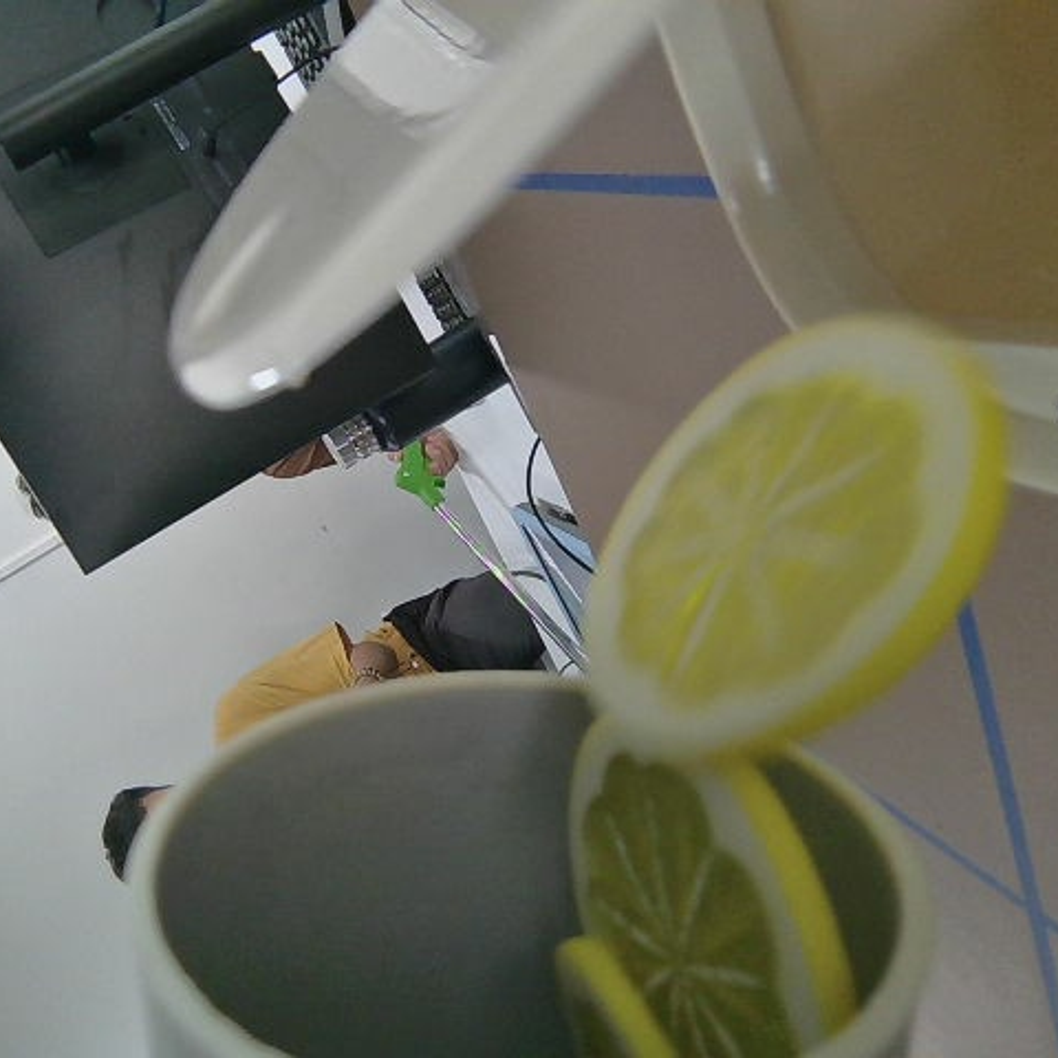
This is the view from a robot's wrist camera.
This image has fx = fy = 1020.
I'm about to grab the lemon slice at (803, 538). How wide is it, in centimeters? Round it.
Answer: 7
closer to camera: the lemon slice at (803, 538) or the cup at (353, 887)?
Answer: lemon slice
